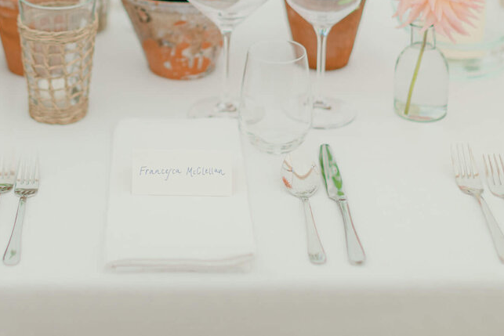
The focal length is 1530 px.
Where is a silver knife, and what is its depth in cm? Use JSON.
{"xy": [342, 203], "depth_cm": 145.1}
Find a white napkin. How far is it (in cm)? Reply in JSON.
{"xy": [176, 214], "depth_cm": 141.5}
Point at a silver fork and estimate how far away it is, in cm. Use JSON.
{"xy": [476, 190], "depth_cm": 146.8}
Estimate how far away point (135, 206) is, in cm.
143.2
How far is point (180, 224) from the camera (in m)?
1.403
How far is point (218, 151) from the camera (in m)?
1.496
